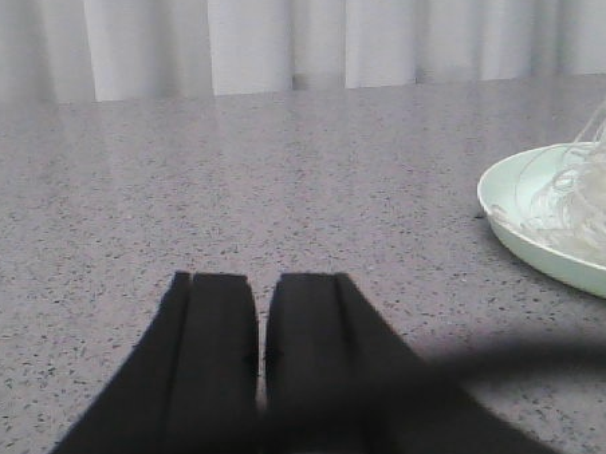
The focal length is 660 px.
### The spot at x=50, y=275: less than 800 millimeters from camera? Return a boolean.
True

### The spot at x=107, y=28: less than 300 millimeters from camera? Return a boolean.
False

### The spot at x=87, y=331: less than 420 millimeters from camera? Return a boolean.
True

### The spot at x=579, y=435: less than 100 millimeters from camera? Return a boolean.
False

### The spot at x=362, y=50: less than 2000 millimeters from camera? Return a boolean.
True

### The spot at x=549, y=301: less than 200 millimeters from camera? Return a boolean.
False

